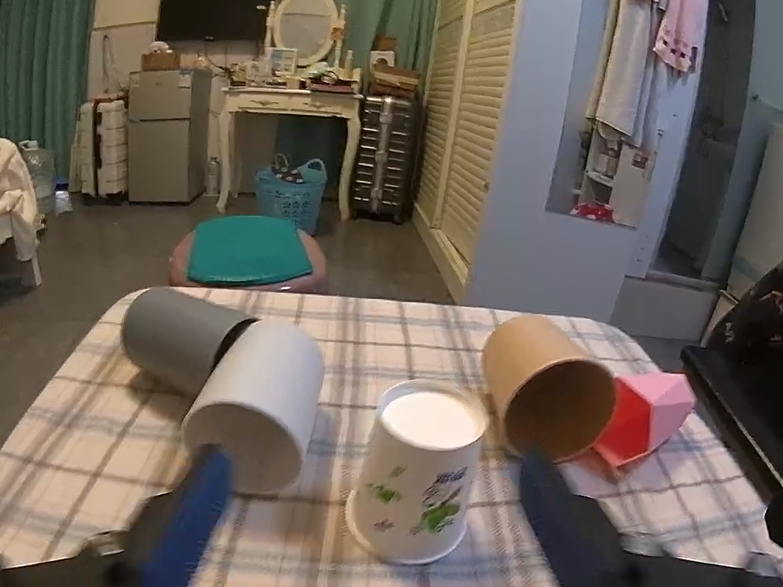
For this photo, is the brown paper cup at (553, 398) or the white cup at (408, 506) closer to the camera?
white cup
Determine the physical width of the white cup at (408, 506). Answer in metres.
0.054
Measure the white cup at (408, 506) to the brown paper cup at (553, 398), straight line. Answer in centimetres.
18.7
